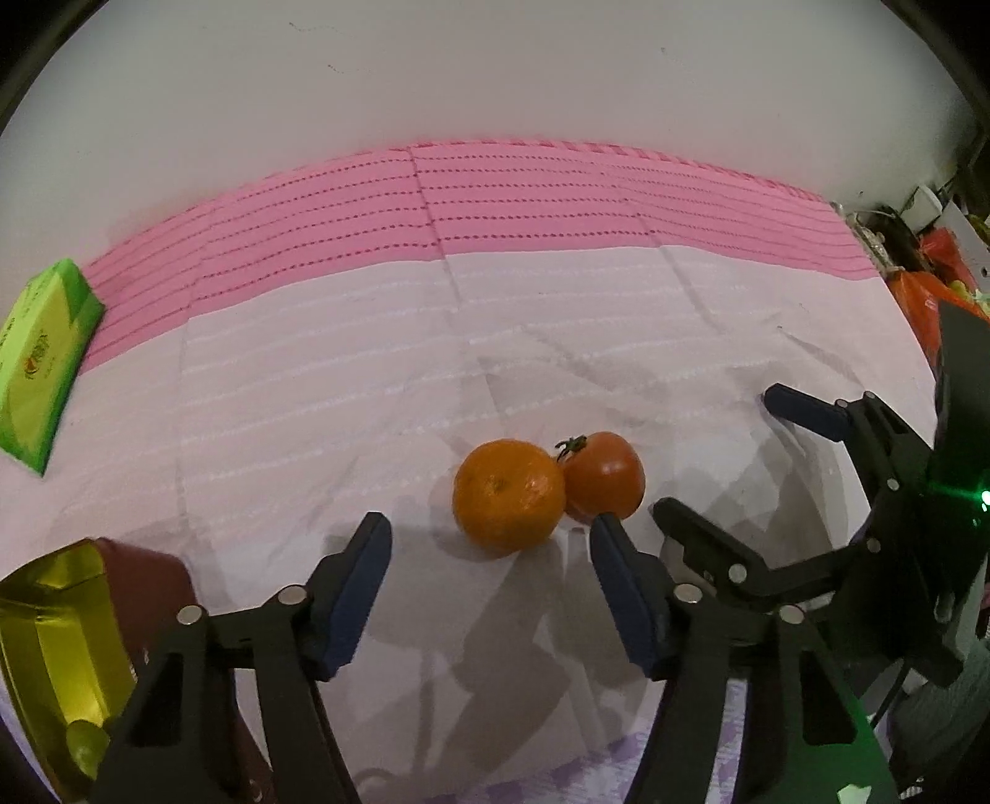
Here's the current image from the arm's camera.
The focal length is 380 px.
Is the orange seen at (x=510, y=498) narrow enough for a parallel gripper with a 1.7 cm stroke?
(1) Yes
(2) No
(2)
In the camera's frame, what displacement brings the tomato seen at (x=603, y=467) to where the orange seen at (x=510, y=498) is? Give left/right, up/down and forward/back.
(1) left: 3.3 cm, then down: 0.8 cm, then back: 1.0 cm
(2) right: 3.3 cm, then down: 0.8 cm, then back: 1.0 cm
(1)
